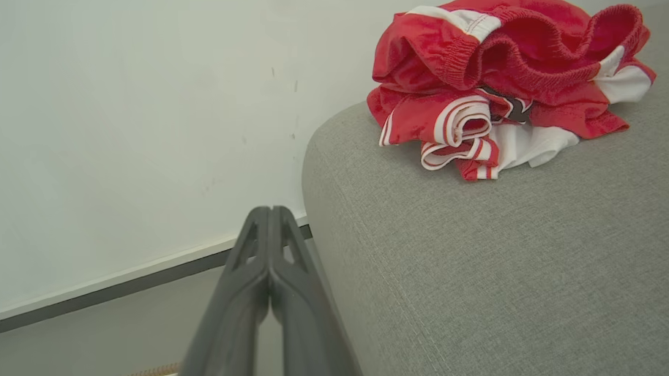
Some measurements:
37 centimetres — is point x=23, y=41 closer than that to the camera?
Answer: no
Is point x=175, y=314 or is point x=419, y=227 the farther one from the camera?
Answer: point x=175, y=314
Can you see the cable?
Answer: no
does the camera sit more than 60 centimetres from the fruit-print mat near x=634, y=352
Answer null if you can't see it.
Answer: null
